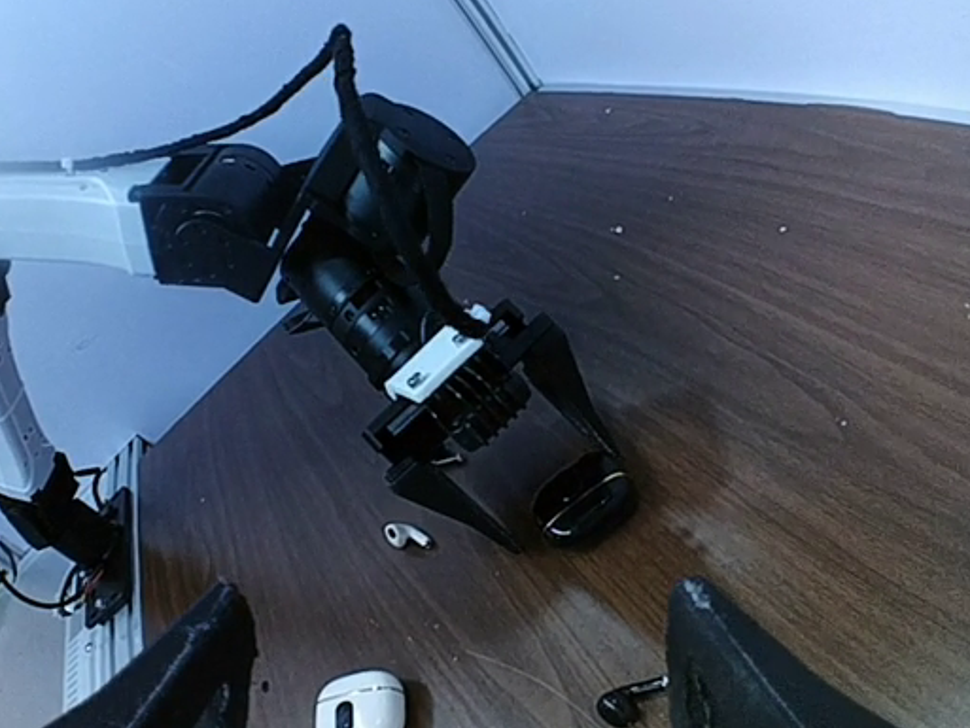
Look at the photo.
The side of the gripper that the black earbud seen at column 615, row 706 is on is the right.
The off-center distance of the white earbud seen at column 399, row 536 from the gripper centerline is 1.3 in left.
The depth of the black earbud seen at column 615, row 706 is 8.7 in.
Along the tool axis, the white earbud seen at column 399, row 536 sits beyond the tool tip by 8.4 in.
